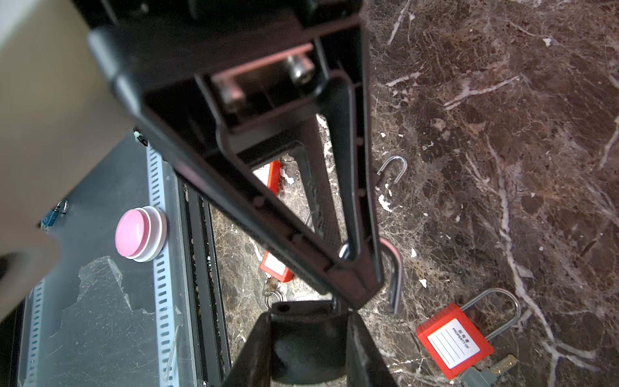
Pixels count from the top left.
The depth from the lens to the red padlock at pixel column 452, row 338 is 19.2 cm.
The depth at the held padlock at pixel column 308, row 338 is 8.4 cm.
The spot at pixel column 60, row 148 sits 6.3 cm from the camera.
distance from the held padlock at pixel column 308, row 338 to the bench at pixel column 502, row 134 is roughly 26.7 cm
